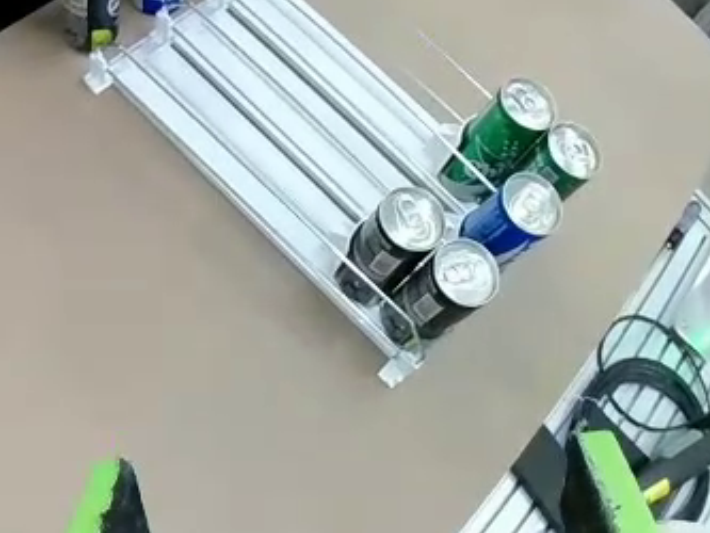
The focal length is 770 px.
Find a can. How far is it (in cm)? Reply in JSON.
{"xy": [406, 227], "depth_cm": 54.1}
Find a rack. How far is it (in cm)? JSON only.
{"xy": [252, 84], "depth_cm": 70.4}
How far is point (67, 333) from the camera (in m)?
0.57
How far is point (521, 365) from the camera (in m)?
0.66
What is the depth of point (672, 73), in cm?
88.3
